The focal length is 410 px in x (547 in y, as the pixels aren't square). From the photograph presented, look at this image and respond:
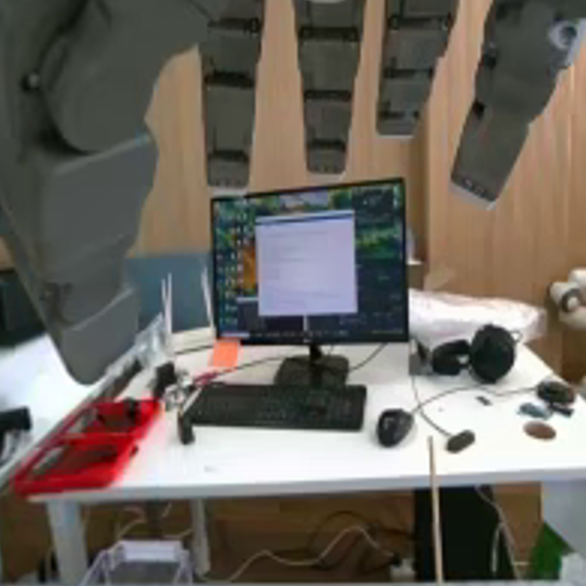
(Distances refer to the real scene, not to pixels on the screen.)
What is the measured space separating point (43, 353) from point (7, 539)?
1255 mm

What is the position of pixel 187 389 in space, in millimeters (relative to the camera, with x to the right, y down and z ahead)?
(-293, 202, 1165)

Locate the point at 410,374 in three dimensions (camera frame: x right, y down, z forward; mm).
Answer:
(319, 166, 1112)

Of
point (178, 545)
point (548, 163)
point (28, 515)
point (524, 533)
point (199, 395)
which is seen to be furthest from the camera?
point (548, 163)

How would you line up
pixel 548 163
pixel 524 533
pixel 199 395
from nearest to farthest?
pixel 199 395 → pixel 524 533 → pixel 548 163

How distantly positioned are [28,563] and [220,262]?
1.497 metres

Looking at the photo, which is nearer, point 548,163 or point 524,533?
point 524,533

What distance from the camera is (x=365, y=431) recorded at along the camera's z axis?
904 millimetres

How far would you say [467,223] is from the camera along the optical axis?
8.146ft

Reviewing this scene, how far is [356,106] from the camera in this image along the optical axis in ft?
8.737

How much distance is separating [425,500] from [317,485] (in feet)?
1.605

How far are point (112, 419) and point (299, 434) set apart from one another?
47.1 centimetres

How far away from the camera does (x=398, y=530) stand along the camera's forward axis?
5.717 feet

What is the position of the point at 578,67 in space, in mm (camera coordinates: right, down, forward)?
(1709, -1017, 2362)

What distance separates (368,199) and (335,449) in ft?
1.605

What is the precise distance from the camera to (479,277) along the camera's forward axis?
2.529 m

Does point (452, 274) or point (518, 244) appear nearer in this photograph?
point (452, 274)

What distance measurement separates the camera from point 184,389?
1162 mm

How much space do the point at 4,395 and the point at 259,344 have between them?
25.87 inches

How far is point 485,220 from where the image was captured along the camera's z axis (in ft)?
8.126

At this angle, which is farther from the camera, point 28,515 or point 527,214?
point 527,214

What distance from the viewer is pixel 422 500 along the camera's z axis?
113.0 cm

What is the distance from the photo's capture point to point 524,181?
2446 mm
